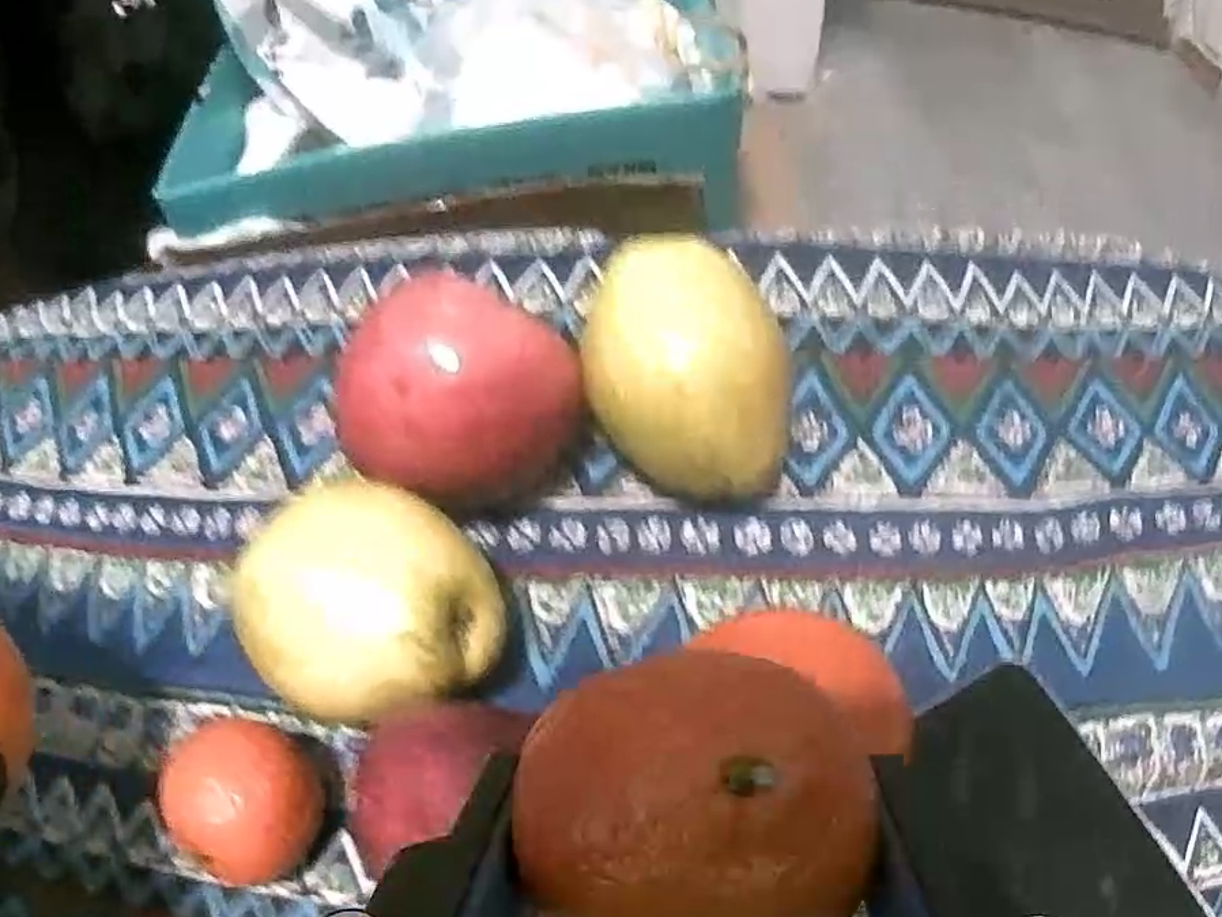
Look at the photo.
What's the camera's distance to the yellow fruit at (679,353) (inches)? 9.0 in
depth check: the teal box vs the dark red apple at (460,396), which is farther the teal box
I'm about to grab the yellow fruit at (679,353). How wide is it (inches)? 2.4 in
Estimate how far from the lens the tangerine at (696,814) is. Answer in inches. 3.4 in
What depth would a depth sensor at the camera report for the small orange at (832,653) (inches)? 7.5 in
